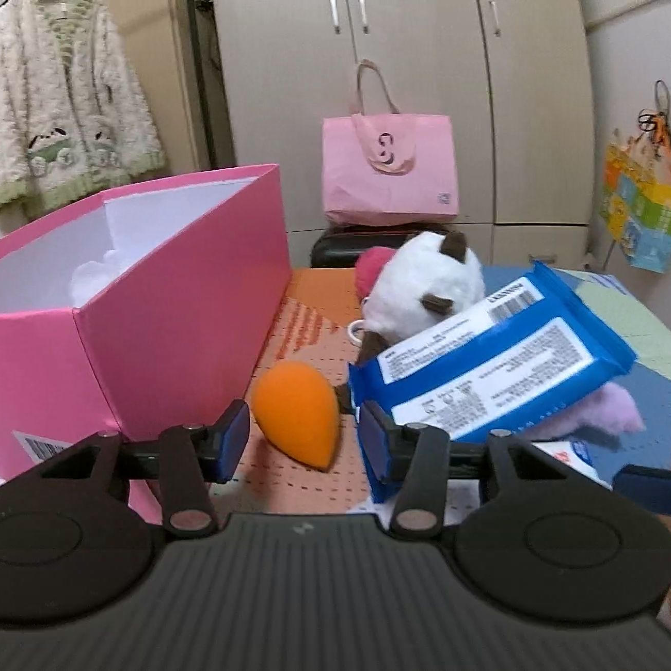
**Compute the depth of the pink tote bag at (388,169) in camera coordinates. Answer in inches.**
32.5

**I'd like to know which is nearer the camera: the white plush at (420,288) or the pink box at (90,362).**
pink box

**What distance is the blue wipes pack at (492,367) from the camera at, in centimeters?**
15.5

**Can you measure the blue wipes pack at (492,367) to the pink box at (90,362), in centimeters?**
15.5

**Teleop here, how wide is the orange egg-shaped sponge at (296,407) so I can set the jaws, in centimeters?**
4.7

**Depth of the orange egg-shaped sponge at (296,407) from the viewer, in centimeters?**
16.9

